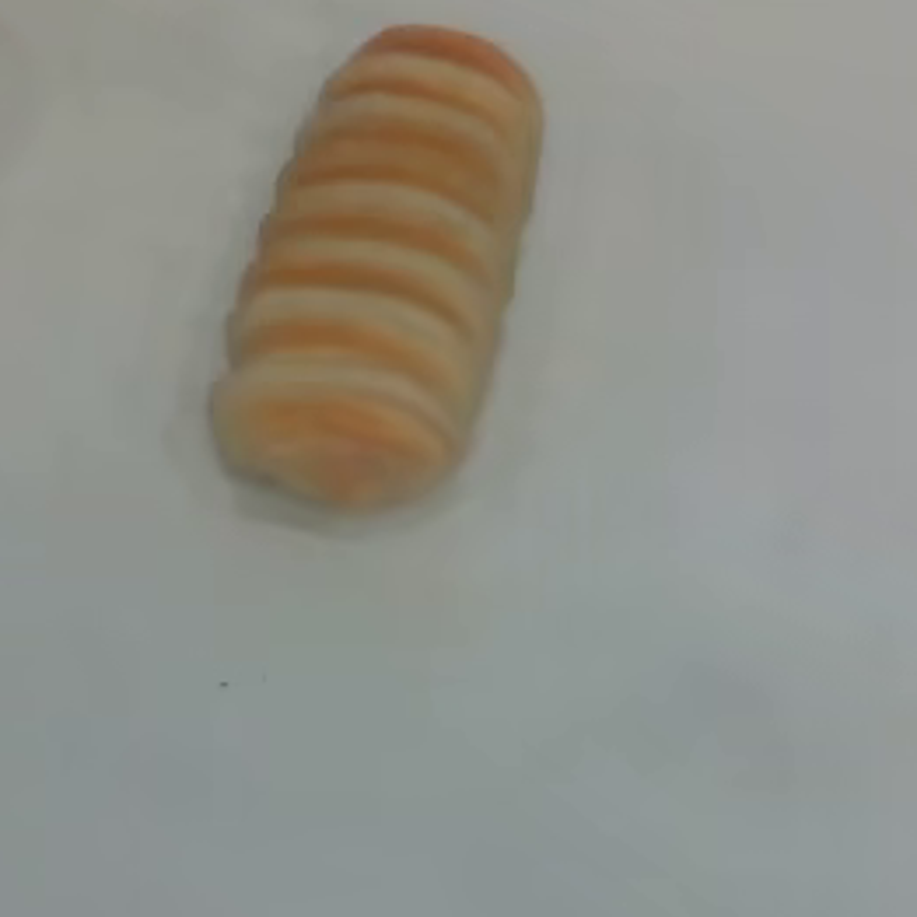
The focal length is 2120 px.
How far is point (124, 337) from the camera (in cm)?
54.1
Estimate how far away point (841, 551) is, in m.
0.519
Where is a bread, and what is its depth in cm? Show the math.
Pixel: (379, 260)
Opposite edges: (261, 237), (509, 299)
Size in the image = sqrt((509 - 261)^2 + (299 - 237)^2) = 256 px
True size ≈ 6.2 cm
Distance from the camera = focal length * true size / size in the image = 2120 * 6.2 / 256 = 51.3 cm
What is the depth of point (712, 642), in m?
0.503
